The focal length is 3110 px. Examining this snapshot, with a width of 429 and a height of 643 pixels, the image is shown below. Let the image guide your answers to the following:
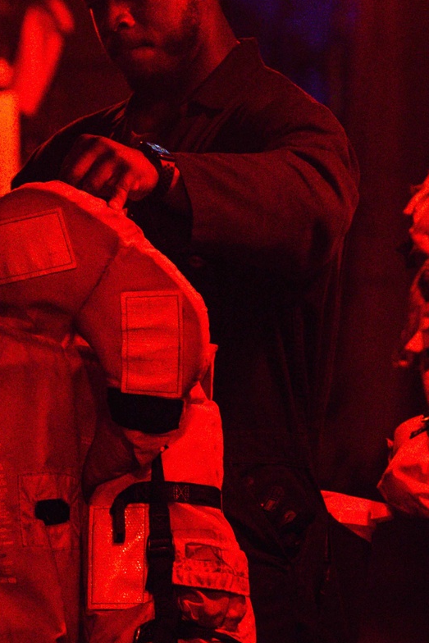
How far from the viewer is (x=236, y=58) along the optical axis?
4920 millimetres

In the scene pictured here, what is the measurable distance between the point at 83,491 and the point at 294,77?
11.7 m

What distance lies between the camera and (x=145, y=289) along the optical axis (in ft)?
13.0

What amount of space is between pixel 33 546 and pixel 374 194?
1195 centimetres

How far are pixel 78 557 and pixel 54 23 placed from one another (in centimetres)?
919

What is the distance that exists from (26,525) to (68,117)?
33.9 feet

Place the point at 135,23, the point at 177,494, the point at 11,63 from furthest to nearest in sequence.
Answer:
the point at 11,63, the point at 135,23, the point at 177,494

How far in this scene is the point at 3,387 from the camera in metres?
4.08

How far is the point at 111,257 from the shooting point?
4005 mm

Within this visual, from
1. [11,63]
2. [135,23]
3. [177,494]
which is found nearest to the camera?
[177,494]

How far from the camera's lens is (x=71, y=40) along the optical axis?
1447 cm

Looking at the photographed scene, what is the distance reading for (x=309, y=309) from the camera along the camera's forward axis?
4.80 m

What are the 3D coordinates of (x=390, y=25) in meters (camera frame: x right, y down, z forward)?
(0.92, -1.54, 16.27)

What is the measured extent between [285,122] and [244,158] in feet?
1.48

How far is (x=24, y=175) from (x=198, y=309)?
1.30 metres

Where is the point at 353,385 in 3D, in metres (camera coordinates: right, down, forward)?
(0.67, 0.31, 15.03)

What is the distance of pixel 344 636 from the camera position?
15.5 ft

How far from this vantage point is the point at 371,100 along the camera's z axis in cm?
1591

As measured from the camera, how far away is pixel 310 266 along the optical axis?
4460 millimetres

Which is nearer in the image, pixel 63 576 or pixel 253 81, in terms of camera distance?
pixel 63 576

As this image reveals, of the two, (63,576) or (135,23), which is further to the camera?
(135,23)

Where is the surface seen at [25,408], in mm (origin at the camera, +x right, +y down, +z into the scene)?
(-247, 114, 4065)
